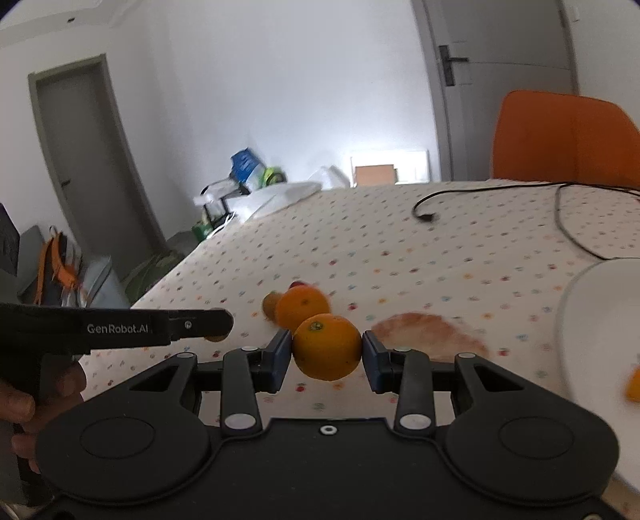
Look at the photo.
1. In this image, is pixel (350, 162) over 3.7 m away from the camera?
no
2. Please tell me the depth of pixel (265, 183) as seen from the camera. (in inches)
approximately 71.9 in
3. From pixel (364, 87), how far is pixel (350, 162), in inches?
approximately 18.9 in
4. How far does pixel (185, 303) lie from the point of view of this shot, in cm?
approximately 31.8 cm
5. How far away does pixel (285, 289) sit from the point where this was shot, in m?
approximately 0.303 m
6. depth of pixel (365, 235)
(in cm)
approximately 36.9 cm
